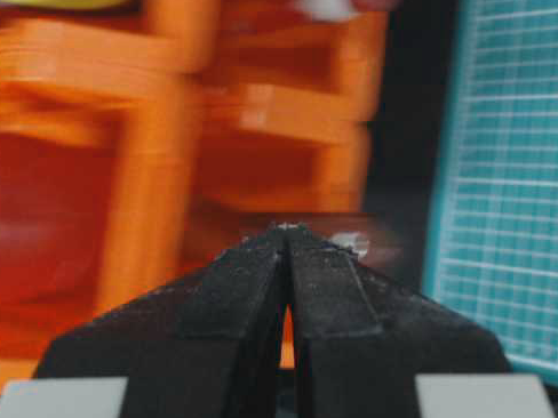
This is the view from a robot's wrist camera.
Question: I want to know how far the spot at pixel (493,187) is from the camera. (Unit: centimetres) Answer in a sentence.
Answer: The distance between the lens and the spot at pixel (493,187) is 43.2 cm.

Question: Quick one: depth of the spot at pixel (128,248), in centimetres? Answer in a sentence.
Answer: From where the picture was taken, the spot at pixel (128,248) is about 24.4 cm away.

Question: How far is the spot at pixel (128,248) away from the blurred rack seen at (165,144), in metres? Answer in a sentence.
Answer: The distance from the spot at pixel (128,248) to the blurred rack seen at (165,144) is 0.037 m.

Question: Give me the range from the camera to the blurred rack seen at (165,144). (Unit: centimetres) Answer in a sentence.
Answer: The blurred rack seen at (165,144) sits 24.5 cm from the camera.

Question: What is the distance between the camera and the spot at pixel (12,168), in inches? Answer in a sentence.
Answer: The z-distance from the camera to the spot at pixel (12,168) is 10.1 in.

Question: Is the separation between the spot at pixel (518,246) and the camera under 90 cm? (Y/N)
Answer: Y

